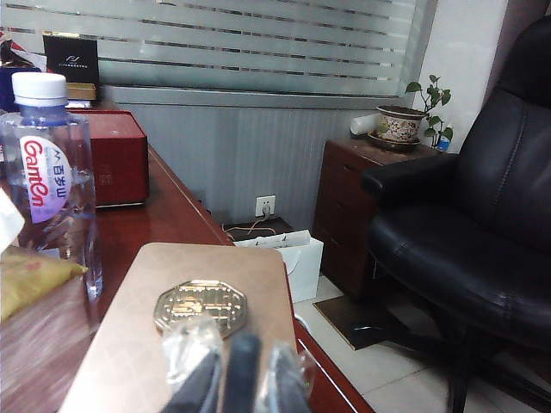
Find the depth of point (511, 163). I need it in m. 1.19 metres
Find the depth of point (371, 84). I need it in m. 1.67 metres
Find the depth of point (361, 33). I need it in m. 1.55 metres
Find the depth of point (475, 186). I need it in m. 1.25 metres
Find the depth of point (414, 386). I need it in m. 1.23 metres
